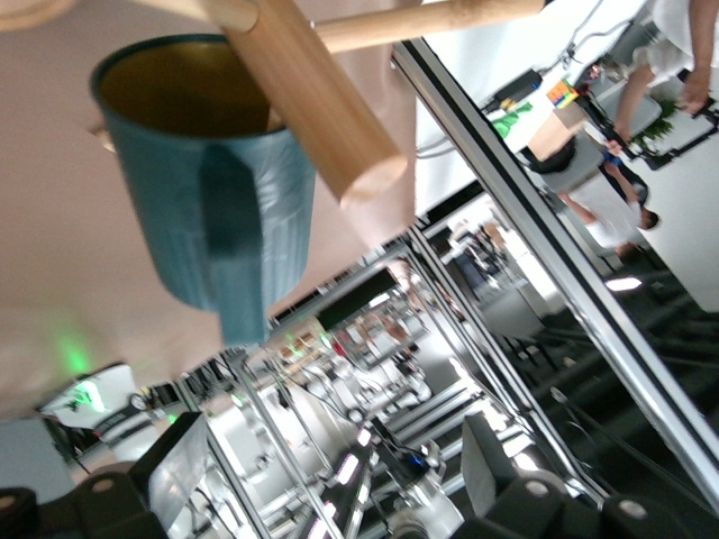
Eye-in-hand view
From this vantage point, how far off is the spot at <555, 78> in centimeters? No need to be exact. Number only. 117
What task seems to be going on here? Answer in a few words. Handling a mug at a wooden rack
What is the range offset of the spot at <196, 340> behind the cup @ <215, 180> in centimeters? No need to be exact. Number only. 129
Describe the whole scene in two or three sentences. A teal mug and round wooden pegs are close to the camera, with dark gripper parts at the bottom edge. Behind them is a busy workspace with silver metal frames, cables and equipment, and people at the upper right. The view is tilted, so the room looks turned over.
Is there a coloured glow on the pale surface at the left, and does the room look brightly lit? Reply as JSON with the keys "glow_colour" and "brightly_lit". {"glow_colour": "green", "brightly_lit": true}
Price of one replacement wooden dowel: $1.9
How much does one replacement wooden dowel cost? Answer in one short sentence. One replacement wooden dowel costs $1.9.
